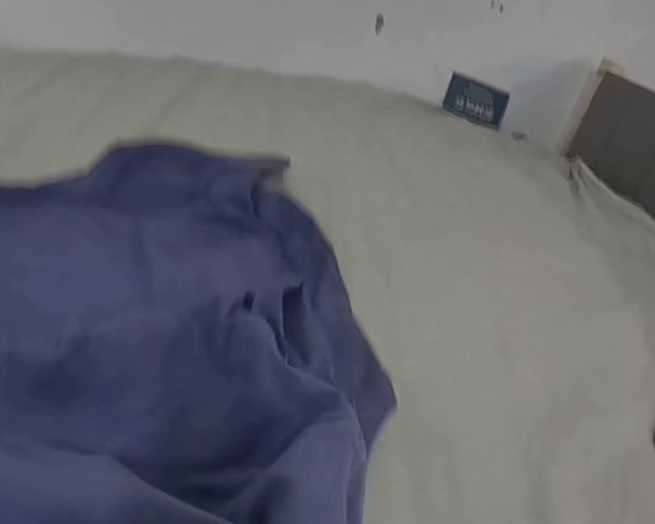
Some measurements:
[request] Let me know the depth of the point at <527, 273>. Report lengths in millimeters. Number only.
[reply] 453
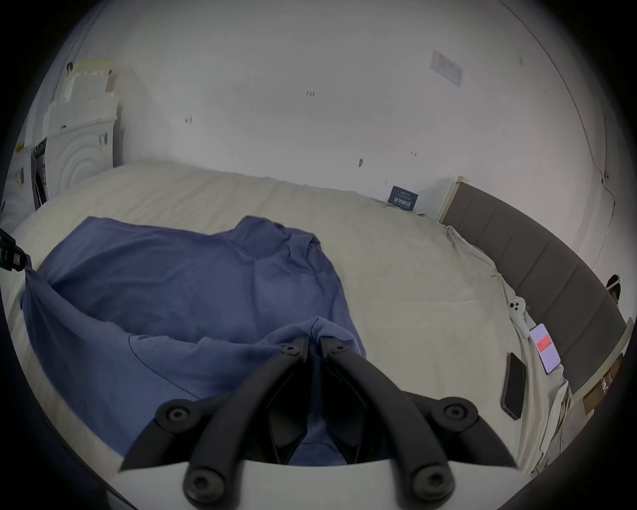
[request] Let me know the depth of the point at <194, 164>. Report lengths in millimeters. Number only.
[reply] 823
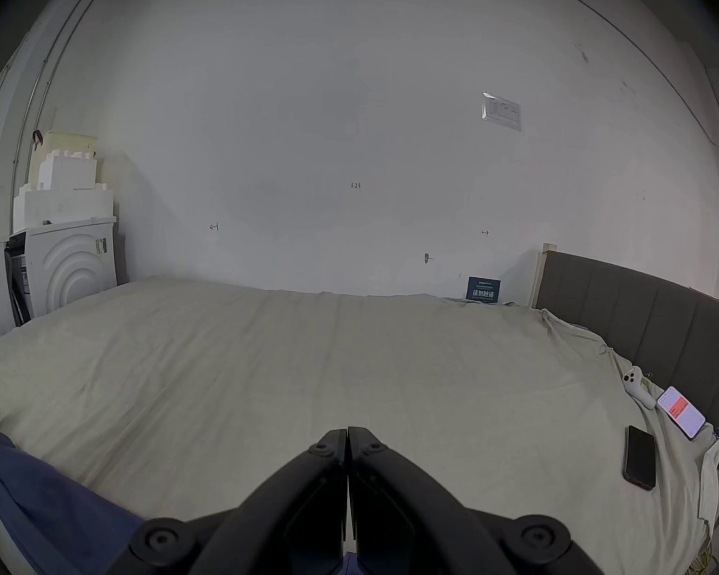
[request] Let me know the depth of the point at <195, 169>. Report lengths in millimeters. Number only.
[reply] 1025
